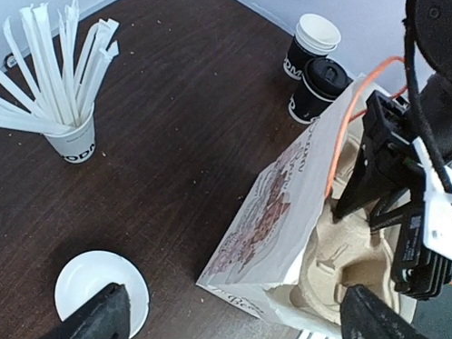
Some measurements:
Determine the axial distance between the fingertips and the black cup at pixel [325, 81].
42 centimeters.

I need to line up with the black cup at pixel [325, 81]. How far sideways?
Right by 15 centimeters.

